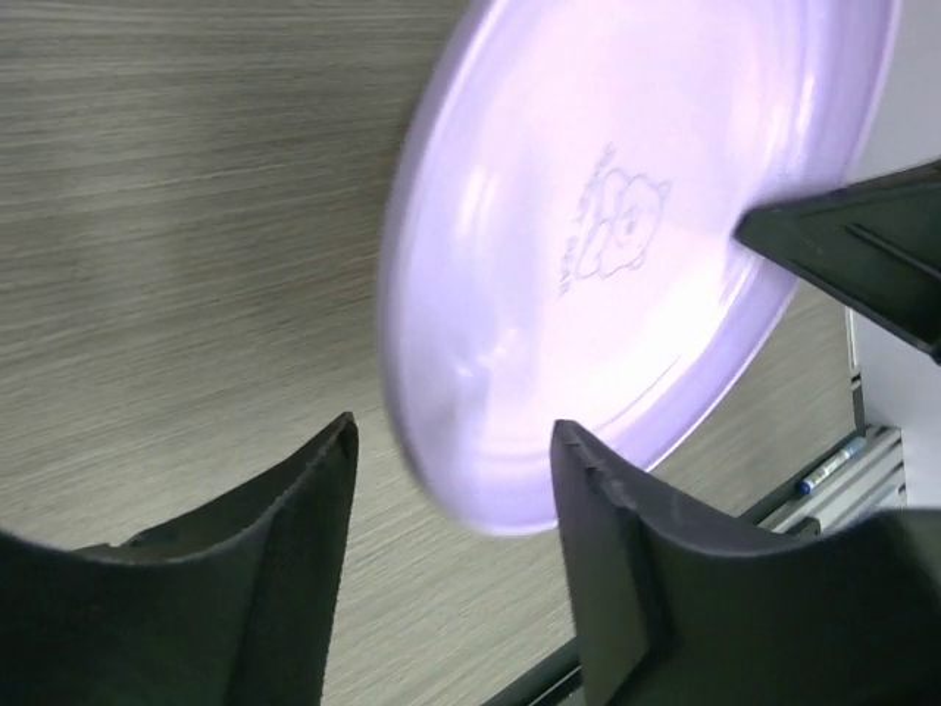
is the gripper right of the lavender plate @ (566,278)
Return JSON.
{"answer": false}
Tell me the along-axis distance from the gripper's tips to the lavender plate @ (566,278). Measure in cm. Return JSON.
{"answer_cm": 4.1}
